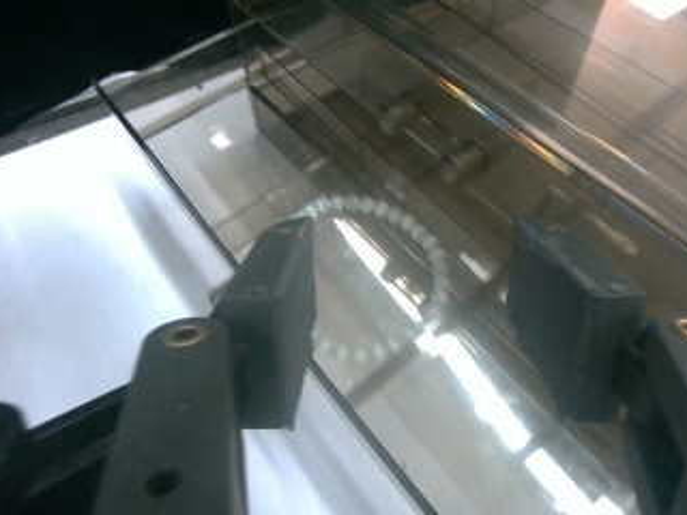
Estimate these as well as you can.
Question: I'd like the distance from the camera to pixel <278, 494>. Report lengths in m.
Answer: 0.160

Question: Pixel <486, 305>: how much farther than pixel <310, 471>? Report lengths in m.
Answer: 0.030

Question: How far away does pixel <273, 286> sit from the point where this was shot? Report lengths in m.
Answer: 0.079

